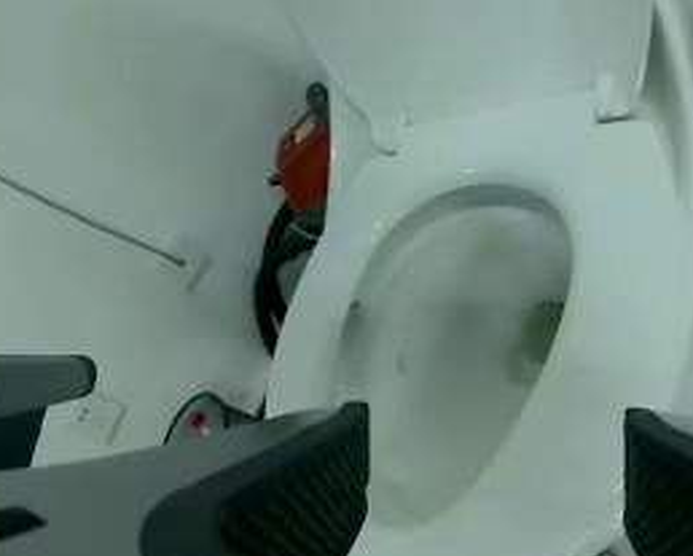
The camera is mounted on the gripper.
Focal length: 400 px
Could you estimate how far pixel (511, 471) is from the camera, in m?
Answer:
0.228 meters
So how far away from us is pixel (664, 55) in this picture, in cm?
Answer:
21.4 centimeters
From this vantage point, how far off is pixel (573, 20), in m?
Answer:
0.250 meters
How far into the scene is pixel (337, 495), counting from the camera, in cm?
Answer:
9.0 centimeters
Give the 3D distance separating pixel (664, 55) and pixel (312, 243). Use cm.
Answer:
72.0 centimeters
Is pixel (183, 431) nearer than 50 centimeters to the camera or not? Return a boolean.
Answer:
False
